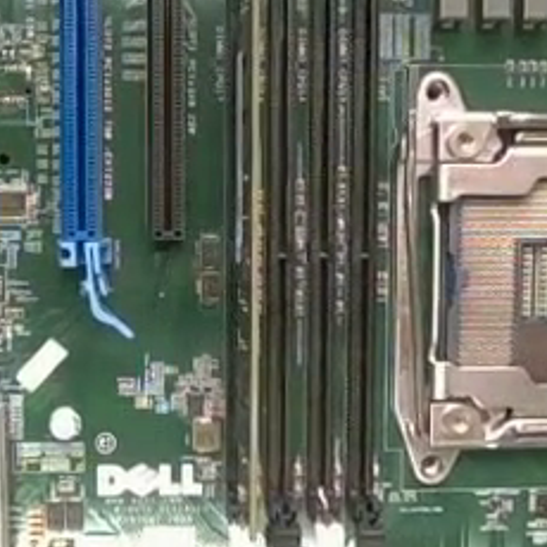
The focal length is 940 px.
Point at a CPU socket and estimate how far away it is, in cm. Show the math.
Location: (541, 267)
Edge pixels: (543, 115), (543, 445)
Apparent span = 445 − 115 = 330 px
Physical span ≈ 8.3 cm
Distance = focal length × physical span / apparent span = 940 × 8.3 / 330 = 23.6 cm
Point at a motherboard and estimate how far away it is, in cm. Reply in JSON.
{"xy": [246, 191], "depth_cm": 23.0}
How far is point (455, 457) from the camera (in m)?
0.24
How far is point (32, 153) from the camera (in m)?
0.23
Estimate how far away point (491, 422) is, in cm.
23.7
